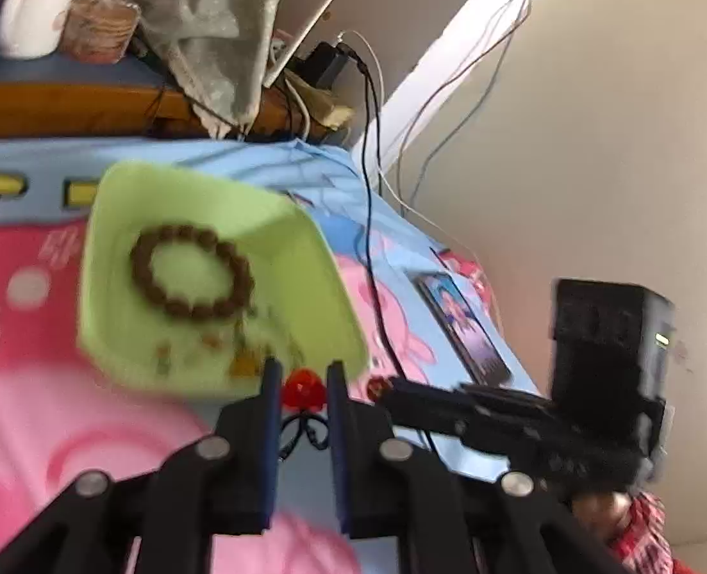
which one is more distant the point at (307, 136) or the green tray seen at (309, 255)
the point at (307, 136)
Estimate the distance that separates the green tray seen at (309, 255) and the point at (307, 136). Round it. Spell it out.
thirty-one centimetres
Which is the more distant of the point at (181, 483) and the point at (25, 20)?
the point at (25, 20)
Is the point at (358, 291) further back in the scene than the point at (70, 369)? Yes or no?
yes
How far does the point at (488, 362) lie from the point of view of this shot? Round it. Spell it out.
forty-four centimetres
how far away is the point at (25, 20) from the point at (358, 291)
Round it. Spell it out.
forty-two centimetres
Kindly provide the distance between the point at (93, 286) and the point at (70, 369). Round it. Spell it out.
five centimetres
